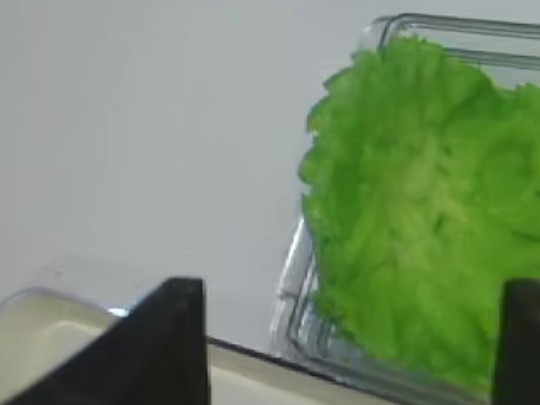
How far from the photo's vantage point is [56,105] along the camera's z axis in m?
0.480

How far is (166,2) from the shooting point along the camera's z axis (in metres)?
0.472

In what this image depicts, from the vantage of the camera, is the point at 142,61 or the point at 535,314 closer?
the point at 535,314

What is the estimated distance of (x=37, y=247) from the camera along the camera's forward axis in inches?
17.67

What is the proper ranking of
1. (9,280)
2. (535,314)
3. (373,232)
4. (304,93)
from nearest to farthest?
1. (535,314)
2. (373,232)
3. (304,93)
4. (9,280)

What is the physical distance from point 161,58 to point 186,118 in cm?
4.6

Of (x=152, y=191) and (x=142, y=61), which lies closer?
(x=152, y=191)

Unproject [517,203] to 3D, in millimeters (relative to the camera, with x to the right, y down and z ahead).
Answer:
(92, 0, 299)

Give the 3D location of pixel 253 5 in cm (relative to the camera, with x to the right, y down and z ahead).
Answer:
(-0.9, -10.6, 44.2)

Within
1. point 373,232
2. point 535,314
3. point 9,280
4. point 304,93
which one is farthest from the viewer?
point 9,280

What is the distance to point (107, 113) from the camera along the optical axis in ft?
1.512

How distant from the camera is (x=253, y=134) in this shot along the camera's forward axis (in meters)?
0.412

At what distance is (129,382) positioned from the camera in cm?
8.9

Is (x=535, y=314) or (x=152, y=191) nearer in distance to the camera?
(x=535, y=314)

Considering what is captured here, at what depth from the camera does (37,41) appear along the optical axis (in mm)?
507

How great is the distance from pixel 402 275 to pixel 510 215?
0.151 ft

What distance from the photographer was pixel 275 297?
37.3cm

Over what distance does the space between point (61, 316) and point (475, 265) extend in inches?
8.47

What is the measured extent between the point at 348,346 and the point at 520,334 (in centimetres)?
18.3

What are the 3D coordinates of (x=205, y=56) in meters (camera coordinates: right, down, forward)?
(-0.035, -0.078, 0.445)

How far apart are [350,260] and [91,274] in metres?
0.186

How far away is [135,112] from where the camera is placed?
1.484 ft

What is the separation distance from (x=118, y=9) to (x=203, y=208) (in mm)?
149
